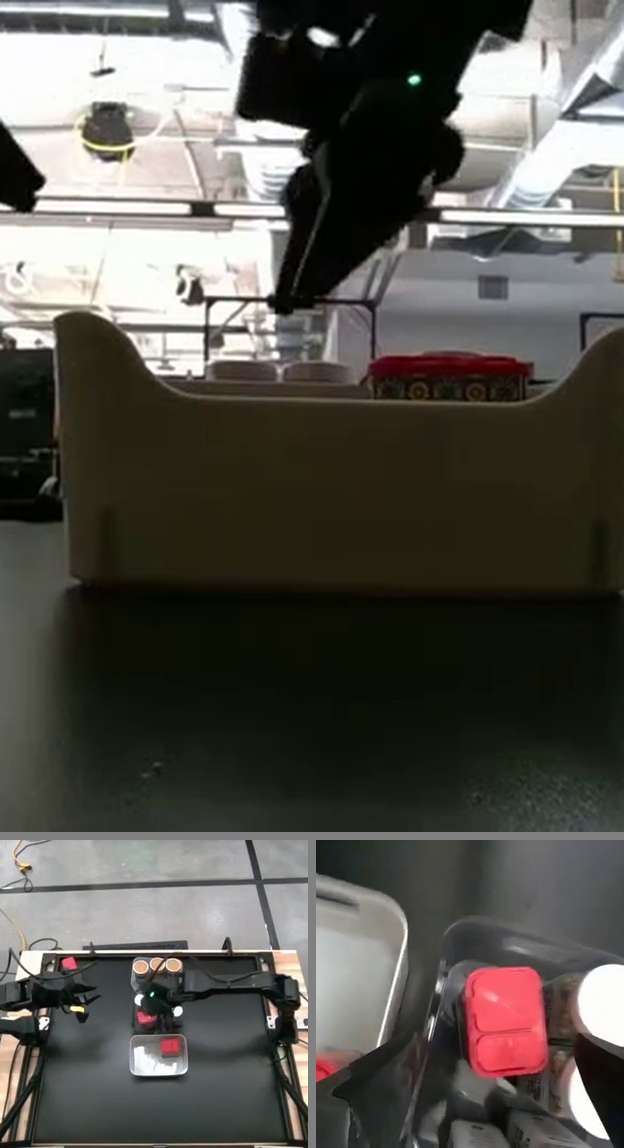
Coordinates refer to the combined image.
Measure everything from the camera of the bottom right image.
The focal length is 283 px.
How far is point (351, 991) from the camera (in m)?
0.247
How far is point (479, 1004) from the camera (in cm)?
16.5
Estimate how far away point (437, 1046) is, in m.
0.250
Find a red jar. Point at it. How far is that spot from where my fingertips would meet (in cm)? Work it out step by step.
Where the fingertips would meet: pixel (498, 1044), depth ~ 10.9 cm
Red jar: pixel (504, 1019), depth ~ 16.5 cm
Ahead = object depth - fingertip depth = 16.5 - 10.9 = 5.6 cm
Right of the fingertips ~ 0.9 cm
Down from the fingertips ~ -0.5 cm
Distance = sqrt(ahead**2 + right**2 + down**2) = sqrt(5.6**2 + 0.9**2 + (-0.5)**2) = 5.7 cm
